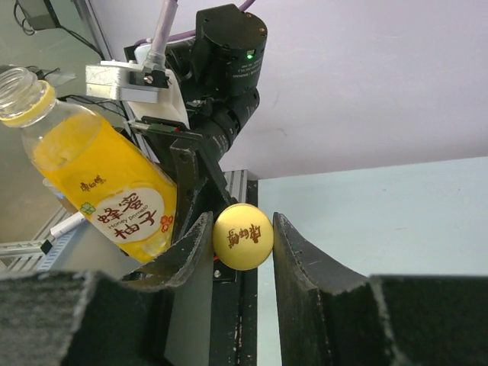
Q1. Across the image, toward the yellow cap at (242, 229), which way does the bottle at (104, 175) need to go? Left or right?
[A] right
[B] left
A1. A

Q2. To get to the white label, must the yellow cap at (242, 229) move right or left in the picture?
[A] right
[B] left
A2. B

Q3. Hey, can you tell me if the white label is narrower than 20 millimetres?
[A] Yes
[B] No
A3. B

Q4. With the camera as the reference point, is the yellow cap at (242, 229) farther or closer than the bottle?
[A] farther
[B] closer
A4. B

Q5. Which way does the white label need to move relative to the camera to reach the yellow cap at (242, 229), farther or closer?
[A] closer
[B] farther
A5. A

